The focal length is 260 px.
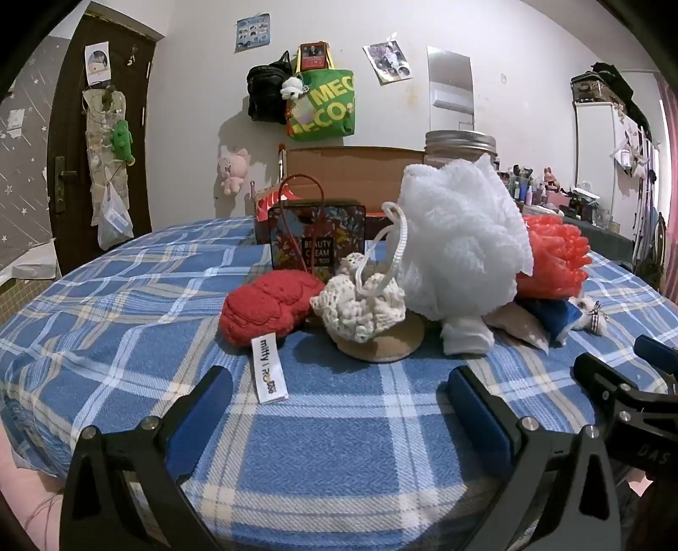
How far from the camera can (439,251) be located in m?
0.109

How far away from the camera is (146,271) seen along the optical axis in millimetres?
240

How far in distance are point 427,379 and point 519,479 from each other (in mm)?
73

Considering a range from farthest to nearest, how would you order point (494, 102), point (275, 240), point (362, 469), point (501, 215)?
point (494, 102)
point (275, 240)
point (501, 215)
point (362, 469)

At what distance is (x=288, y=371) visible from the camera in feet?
0.393

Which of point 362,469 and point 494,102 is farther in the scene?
point 494,102

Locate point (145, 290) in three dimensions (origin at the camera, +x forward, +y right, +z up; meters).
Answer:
(0.184, -0.172, 0.003)

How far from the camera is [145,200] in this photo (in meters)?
1.243

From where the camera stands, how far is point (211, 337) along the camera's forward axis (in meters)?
0.137

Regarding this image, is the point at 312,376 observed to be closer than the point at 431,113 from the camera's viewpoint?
Yes

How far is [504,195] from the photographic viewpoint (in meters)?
0.104

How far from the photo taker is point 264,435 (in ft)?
0.284

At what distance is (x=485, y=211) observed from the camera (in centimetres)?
10.2

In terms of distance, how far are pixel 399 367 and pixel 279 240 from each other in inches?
4.60

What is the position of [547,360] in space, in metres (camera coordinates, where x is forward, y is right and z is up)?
(0.115, 0.124, -0.039)

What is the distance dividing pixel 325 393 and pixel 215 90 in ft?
5.511

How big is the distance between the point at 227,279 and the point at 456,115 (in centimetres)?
158.5

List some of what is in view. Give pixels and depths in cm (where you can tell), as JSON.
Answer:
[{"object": "desk", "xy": [127, 305], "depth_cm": 16.7}, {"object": "orange-red bobbly puff", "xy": [555, 259], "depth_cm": 11.0}, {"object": "white mesh bath puff", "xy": [462, 242]}, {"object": "cream crocheted ball", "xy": [360, 305], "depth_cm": 11.0}, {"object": "flat round tan disc", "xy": [382, 343], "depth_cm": 12.7}, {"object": "white fabric tag", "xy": [268, 369], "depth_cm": 11.2}]
